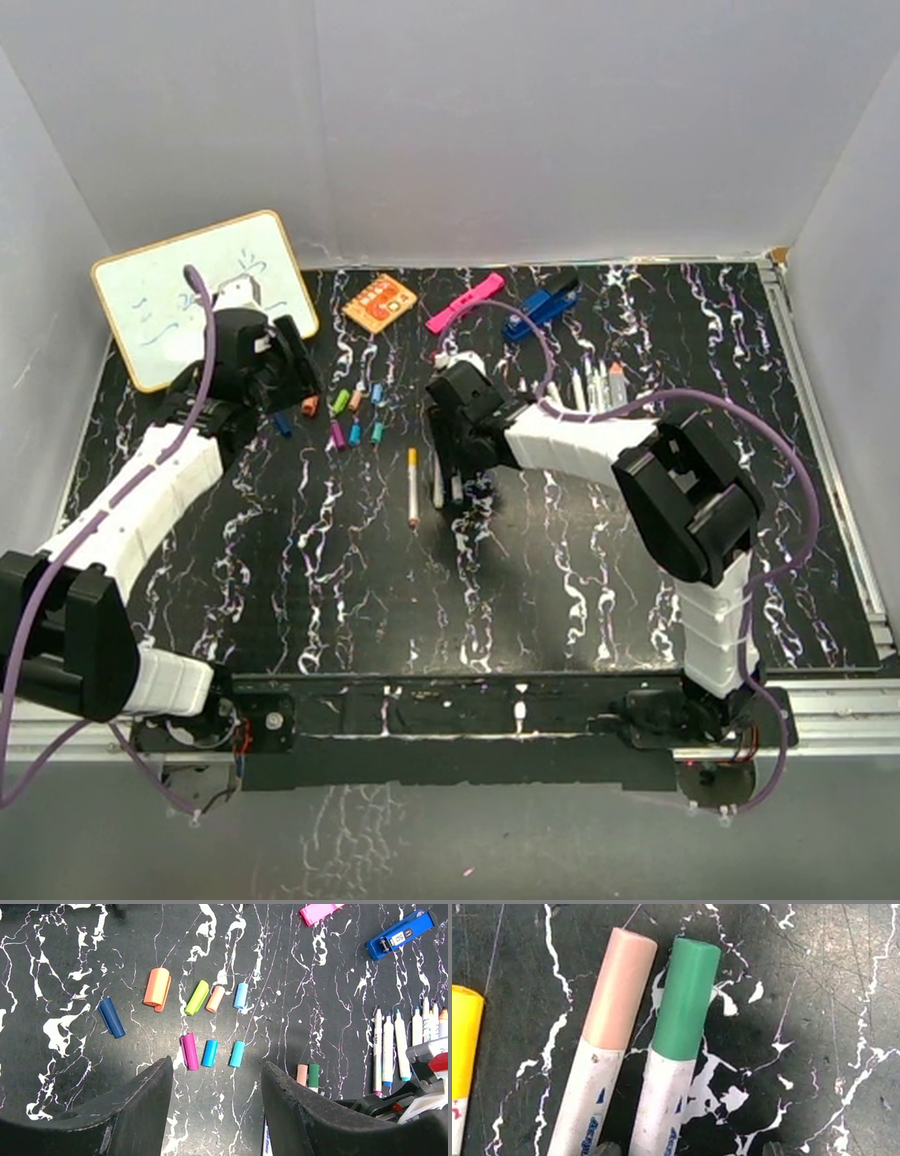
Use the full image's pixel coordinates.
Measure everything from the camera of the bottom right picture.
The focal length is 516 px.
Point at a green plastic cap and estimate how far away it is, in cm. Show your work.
Position in the image: (683, 994)
Edge pixels: (670, 1060), (699, 940)
Apparent size = sqrt((699 - 670)^2 + (1060 - 940)^2) = 123 px
Physical size: about 3.1 cm
Depth = focal length * physical size / apparent size = 516 * 3.1 / 123 = 13.0 cm
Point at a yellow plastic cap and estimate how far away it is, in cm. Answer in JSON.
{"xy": [452, 1042], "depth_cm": 13.8}
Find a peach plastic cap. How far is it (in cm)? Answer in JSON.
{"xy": [621, 986], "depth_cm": 13.1}
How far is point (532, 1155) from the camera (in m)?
0.155
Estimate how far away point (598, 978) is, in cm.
13.4
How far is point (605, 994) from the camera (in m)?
0.133
